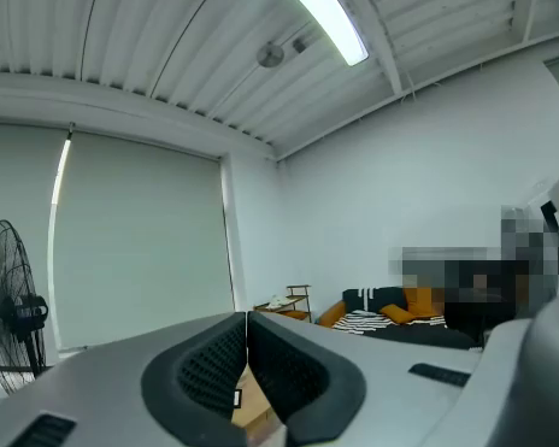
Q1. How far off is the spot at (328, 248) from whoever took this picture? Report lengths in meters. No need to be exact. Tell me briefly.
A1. The spot at (328, 248) sits about 2.7 m away.

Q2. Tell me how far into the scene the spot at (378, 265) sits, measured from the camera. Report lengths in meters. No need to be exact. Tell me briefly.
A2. Estimated at 2.3 m.

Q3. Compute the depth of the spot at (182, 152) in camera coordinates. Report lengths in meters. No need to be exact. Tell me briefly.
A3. Estimated at 2.1 m.

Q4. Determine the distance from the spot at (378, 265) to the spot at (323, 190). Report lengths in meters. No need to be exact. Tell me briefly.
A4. Estimated: 1.3 m.

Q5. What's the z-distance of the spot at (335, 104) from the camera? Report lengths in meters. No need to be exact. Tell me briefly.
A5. Looks like 2.3 m.

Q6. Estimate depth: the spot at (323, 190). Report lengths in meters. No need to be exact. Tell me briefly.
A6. 2.8 m, roughly.

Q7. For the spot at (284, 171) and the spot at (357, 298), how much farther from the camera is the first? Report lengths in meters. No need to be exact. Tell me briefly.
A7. Around 0.9 m deeper.

